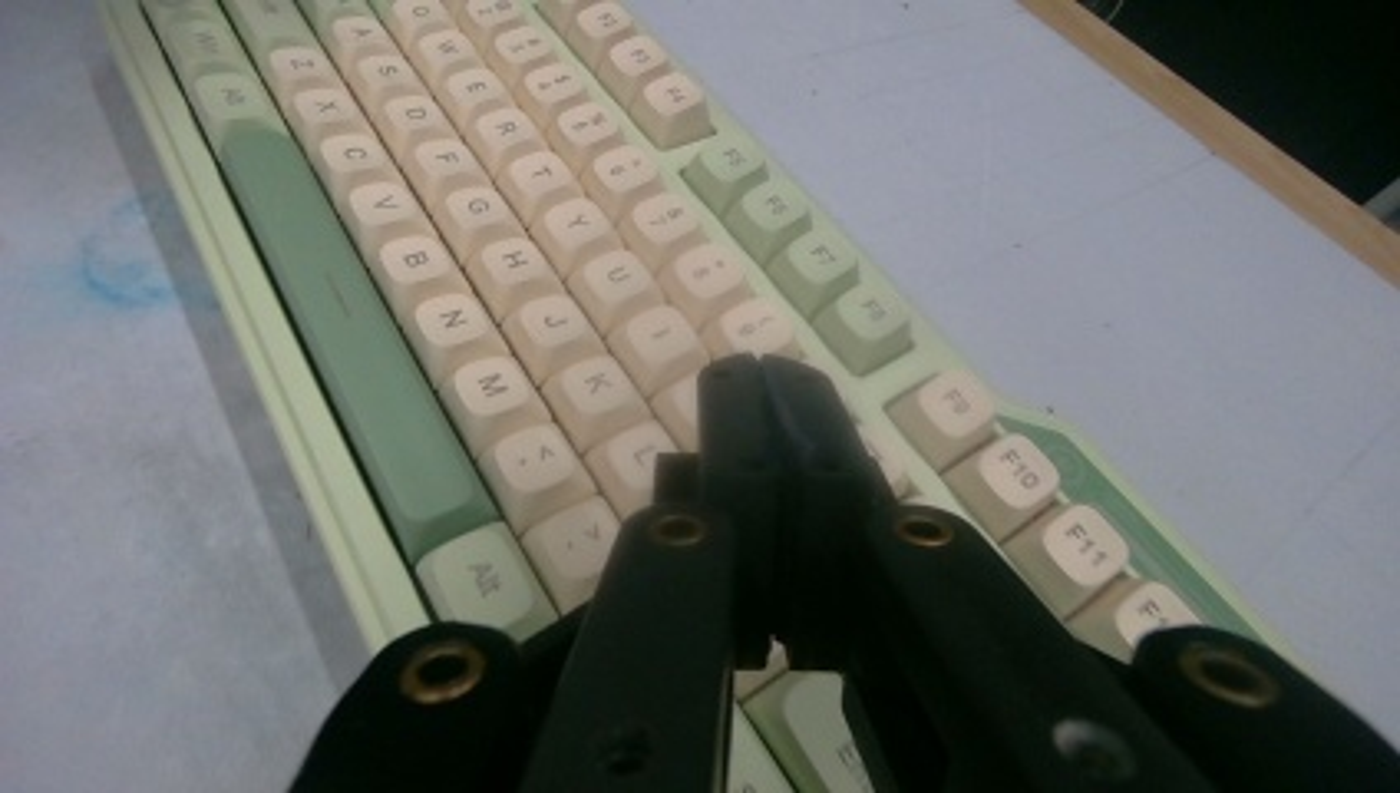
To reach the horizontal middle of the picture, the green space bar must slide right.
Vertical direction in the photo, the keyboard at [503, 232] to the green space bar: down.
